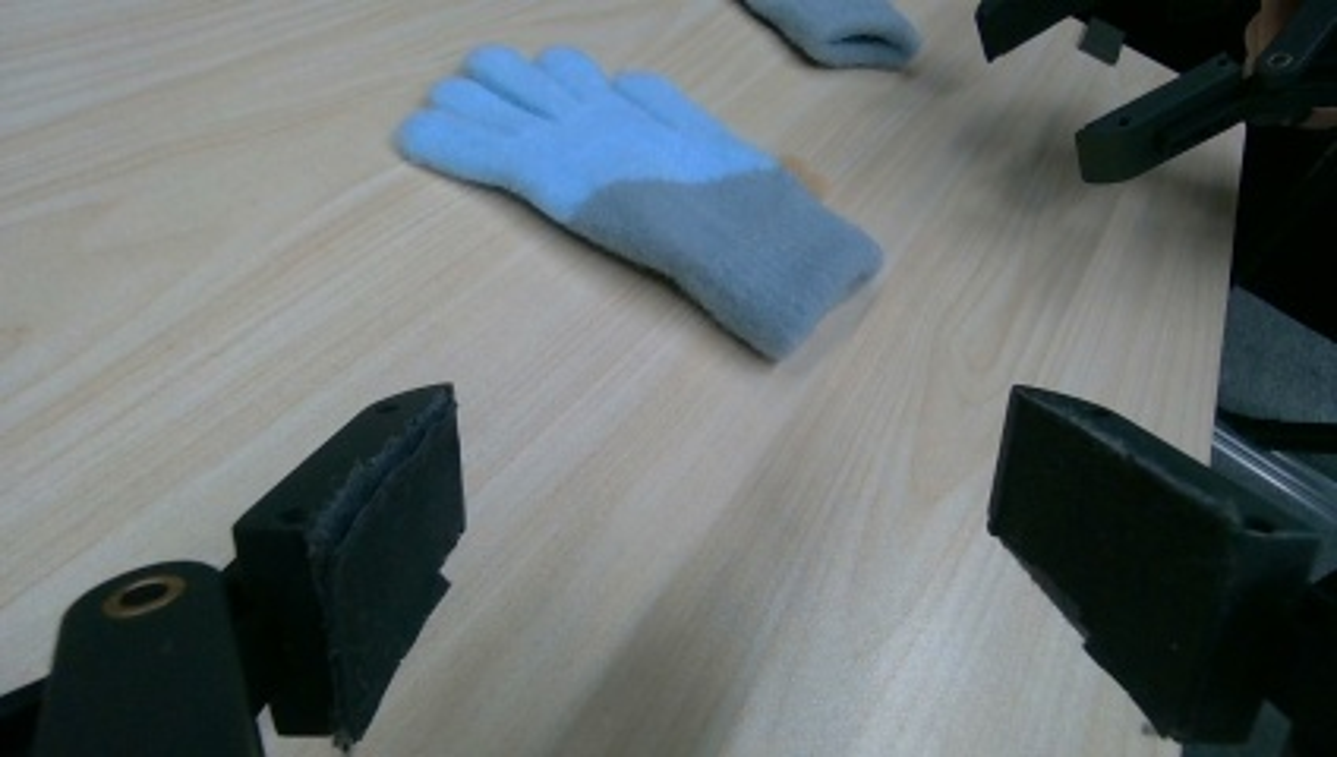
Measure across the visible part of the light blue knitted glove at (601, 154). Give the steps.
Real size ≈ 13.0 cm
Edges: (458, 76), (848, 290)
Size in the image = √((848 − 458)² + (290 − 76)²) = 445 px
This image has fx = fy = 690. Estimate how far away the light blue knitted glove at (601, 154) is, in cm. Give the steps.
Depth = focal length × real size ÷ size in the image = 690 × 13.0 ÷ 445 = 20.2 cm
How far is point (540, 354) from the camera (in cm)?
16.0
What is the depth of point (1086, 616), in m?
0.078
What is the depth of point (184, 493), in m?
0.123
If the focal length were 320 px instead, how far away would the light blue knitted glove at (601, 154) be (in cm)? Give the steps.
Depth = focal length × real size ÷ size in the image = 320 × 13.0 ÷ 445 = 9.3 cm
